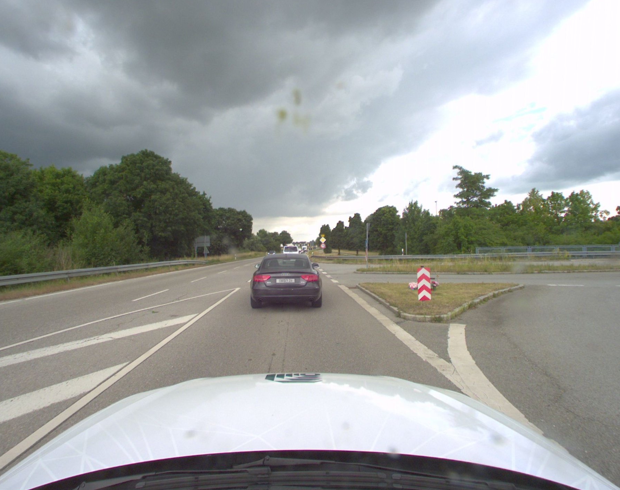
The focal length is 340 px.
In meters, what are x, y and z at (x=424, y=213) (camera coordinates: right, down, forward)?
(16.72, -4.54, 50.90)

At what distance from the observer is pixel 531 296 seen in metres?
10.5

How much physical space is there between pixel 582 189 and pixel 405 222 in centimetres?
2462

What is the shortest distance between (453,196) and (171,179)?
30545 millimetres

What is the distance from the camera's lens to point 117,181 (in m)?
33.1

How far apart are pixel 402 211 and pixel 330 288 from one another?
4414 cm

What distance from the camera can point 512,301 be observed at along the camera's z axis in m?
9.52

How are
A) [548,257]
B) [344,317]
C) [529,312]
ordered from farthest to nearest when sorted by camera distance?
[548,257], [529,312], [344,317]

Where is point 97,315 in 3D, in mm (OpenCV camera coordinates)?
(-5091, 1661, 7695)

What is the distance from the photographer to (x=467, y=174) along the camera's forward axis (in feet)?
122

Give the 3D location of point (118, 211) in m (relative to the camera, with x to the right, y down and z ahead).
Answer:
(-17.66, -2.99, 29.84)

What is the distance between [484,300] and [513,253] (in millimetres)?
23588

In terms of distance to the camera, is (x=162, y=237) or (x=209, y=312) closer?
(x=209, y=312)

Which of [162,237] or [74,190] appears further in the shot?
[74,190]

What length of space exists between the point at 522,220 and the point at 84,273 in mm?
57240

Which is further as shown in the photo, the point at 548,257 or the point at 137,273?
the point at 548,257

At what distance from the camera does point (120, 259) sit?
68.5 feet

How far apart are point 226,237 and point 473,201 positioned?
143 ft

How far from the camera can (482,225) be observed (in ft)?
111

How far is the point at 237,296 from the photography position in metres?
10.7

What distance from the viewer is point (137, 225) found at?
31783 mm

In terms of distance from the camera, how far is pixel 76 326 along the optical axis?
6578mm

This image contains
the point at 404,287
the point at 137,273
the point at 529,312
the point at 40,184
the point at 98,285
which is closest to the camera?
the point at 529,312
